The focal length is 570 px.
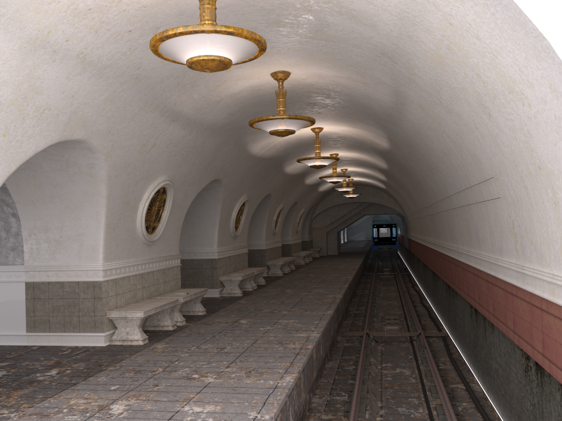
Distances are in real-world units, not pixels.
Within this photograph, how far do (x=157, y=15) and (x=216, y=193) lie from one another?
26.8 ft

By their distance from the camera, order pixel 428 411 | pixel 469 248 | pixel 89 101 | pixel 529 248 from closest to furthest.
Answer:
1. pixel 529 248
2. pixel 89 101
3. pixel 428 411
4. pixel 469 248

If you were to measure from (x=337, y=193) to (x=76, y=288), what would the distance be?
24.8 m

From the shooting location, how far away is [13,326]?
8.70m

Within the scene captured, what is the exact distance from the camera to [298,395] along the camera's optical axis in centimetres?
647

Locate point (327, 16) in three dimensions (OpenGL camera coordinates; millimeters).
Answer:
(481, 2025, -5976)

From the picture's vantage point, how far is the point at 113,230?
28.7 ft

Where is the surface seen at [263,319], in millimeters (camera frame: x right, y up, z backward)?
(-321, -2025, -10457)

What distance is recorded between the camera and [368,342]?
12.8 m

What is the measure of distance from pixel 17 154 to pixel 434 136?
18.6ft

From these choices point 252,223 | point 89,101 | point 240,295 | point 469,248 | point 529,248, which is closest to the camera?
point 529,248

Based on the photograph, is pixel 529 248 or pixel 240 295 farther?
pixel 240 295

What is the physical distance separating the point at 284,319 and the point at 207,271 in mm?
4424

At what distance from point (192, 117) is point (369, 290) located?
15.4 metres

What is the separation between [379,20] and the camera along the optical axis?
17.9 feet

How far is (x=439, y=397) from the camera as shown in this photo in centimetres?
849

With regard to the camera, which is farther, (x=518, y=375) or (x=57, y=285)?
(x=57, y=285)

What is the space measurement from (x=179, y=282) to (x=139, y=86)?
546cm

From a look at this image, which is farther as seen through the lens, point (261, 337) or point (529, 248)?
point (261, 337)

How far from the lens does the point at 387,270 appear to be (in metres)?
31.9

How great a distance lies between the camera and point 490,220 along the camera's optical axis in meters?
7.37

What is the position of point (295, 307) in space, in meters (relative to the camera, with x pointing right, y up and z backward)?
(0.30, -2.06, -11.95)

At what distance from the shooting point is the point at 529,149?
4.74 meters
